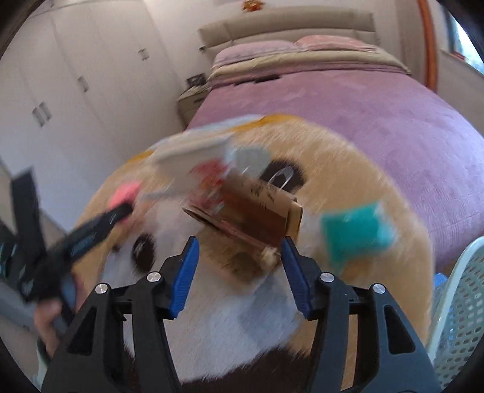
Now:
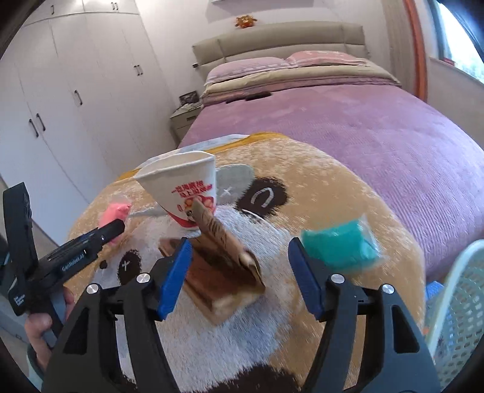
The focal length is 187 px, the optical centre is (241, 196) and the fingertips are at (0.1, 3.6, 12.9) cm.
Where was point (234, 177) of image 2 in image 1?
[249, 160]
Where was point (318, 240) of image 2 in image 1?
[336, 224]
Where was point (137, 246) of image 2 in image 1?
[150, 230]
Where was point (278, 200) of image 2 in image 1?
[295, 182]
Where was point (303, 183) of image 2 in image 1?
[320, 167]
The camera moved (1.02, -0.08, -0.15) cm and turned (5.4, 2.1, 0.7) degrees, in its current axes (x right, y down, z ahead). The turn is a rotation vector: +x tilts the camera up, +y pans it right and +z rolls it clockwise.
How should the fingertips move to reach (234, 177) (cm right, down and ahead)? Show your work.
Same point in image 1: (249, 160)
Lens distortion: small
Corrected for the turn = (249, 160) rotated by (-5.4, -2.1, -0.7) degrees = (242, 178)
Shift in x = 242 - 234 = 8 px, too small to triangulate
Depth ≈ 22.6 cm
Right of the camera = (x - centre x) * depth / focal length = (234 - 241) * 22.6 / 187 = -0.8 cm
Down from the camera = (y - centre y) * depth / focal length = (177 - 196) * 22.6 / 187 = -2.3 cm
Offset = (right, down, depth) - fingertips = (-0.8, -2.3, 22.6) - (0.1, 3.6, 12.9) = (-0.9, -5.9, 9.7) cm
Between the fingers? no
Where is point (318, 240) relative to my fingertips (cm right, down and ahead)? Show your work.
Same point in image 1: (336, 224)
Lens distortion: too large to triangulate
Depth ≈ 12.1 cm
Right of the camera ≈ 5.4 cm
Down from the camera ≈ 3.1 cm
Offset = (right, down, depth) - fingertips = (5.4, 3.1, 12.1) - (0.1, 3.6, 12.9) = (5.3, -0.5, -0.8) cm
Between the fingers? no
